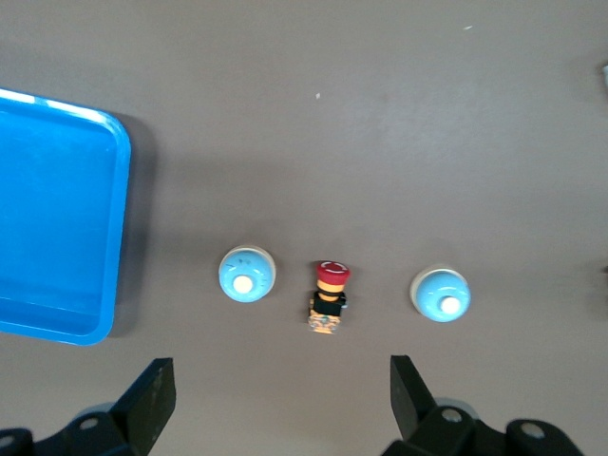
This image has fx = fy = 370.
[request] Lateral offset direction of the tray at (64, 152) relative to the TCP: left or right? Tell me briefly.
[reply] That's left.
[request] find the forward offset of the tray from the fingertips along the gripper's axis
Report lengths in meters. Tell me briefly.
[reply] That'd be 0.250 m.
